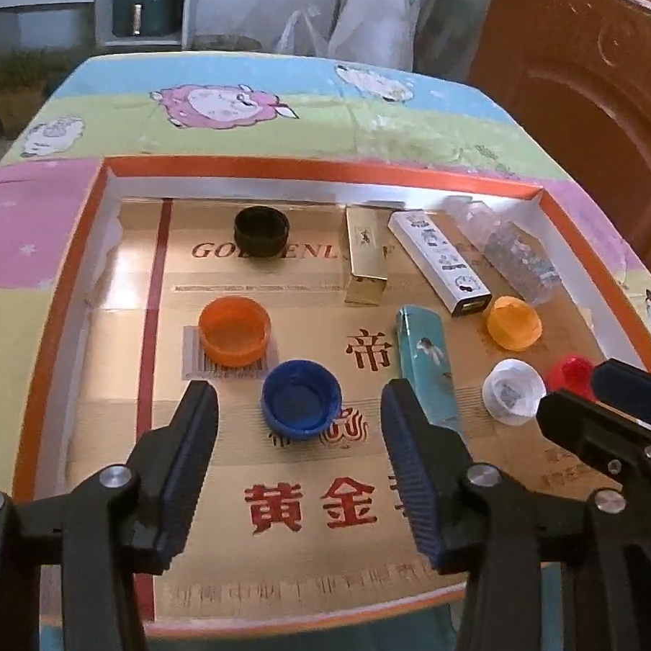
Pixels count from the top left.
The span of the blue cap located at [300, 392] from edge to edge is 3.0 cm.
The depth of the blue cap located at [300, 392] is 16.8 cm.
